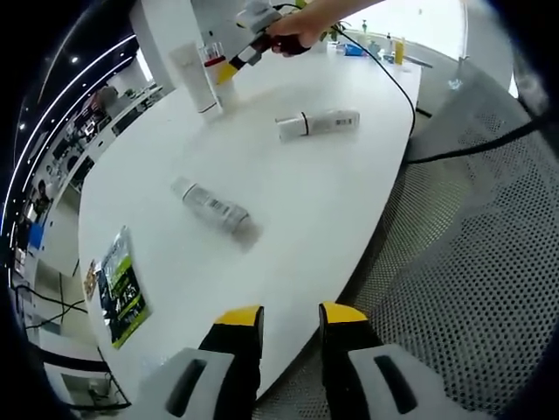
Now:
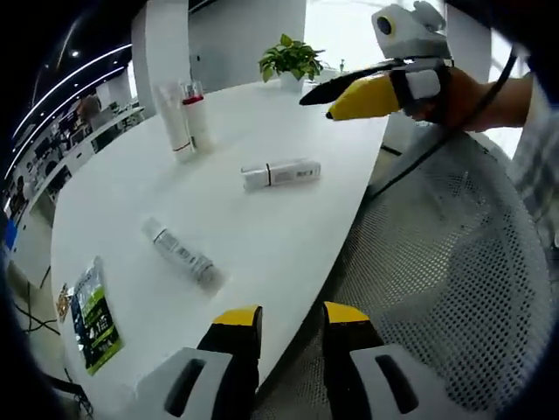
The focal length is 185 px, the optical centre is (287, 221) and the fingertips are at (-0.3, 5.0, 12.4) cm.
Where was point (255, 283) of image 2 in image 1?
[295, 234]
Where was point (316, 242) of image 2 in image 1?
[362, 191]
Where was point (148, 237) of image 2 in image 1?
[177, 195]
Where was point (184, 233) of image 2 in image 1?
[216, 186]
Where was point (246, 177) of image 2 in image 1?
[281, 126]
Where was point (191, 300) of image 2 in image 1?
[224, 256]
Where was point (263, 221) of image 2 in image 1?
[302, 170]
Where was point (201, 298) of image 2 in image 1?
[235, 253]
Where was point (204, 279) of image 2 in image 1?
[239, 231]
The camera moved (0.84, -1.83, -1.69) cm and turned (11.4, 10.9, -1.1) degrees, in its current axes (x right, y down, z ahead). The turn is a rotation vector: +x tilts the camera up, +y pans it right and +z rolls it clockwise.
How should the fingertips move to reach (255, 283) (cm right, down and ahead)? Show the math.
Same point in image 1: (295, 234)
Lens distortion: too large to triangulate
Depth by eye ≈ 17.9 cm
Right of the camera ≈ -3.3 cm
Down from the camera ≈ 6.3 cm
From the fingertips = (right, down, depth) − fingertips = (-3.3, 6.3, 17.9) − (-0.3, 5.0, 12.4) = (-3.0, 1.3, 5.5) cm
If I closed now, would that point be between the fingertips? no
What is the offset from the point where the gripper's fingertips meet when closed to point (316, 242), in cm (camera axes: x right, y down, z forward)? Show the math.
Same point in image 1: (362, 191)
Lens distortion: too large to triangulate
Depth by eye ≈ 21.3 cm
Right of the camera = (x − centre x) × depth / focal length = (316 − 287) × 21.3 / 185 = 3.3 cm
Down from the camera = (y − centre y) × depth / focal length = (242 − 221) × 21.3 / 185 = 2.4 cm
From the fingertips = (right, down, depth) − fingertips = (3.3, 2.4, 21.3) − (-0.3, 5.0, 12.4) = (3.6, -2.6, 8.9) cm
If I closed now, would that point be between the fingertips? no
